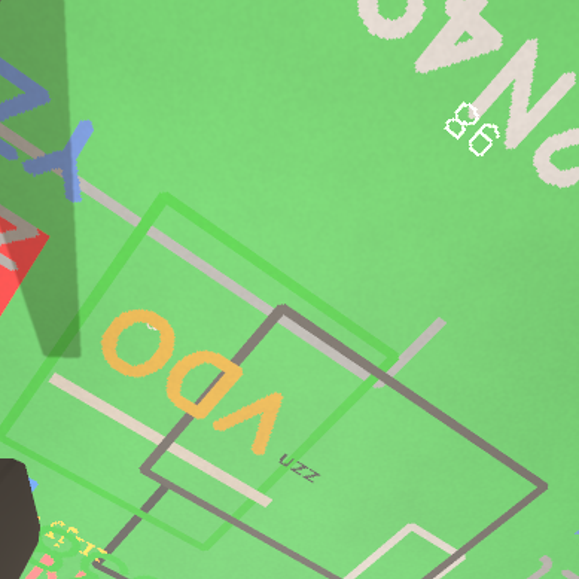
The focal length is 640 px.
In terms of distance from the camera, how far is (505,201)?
8.7 centimetres

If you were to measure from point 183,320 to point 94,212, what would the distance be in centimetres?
2.1

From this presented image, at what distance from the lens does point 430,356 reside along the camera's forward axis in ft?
0.326

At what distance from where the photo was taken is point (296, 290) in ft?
0.316

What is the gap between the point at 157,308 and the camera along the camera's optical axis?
0.100 m

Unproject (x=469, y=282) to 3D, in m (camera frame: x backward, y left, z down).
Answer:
(-0.093, -0.027, -0.001)

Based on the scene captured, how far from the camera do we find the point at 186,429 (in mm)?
110

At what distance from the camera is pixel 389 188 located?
8.8 centimetres

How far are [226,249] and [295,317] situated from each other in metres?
0.015

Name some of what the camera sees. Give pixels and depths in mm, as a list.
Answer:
- book (344, 273): 94 mm

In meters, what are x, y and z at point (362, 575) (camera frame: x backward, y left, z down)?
(-0.123, -0.014, 0.055)

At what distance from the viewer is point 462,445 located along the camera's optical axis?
0.107m

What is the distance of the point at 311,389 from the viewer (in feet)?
0.342
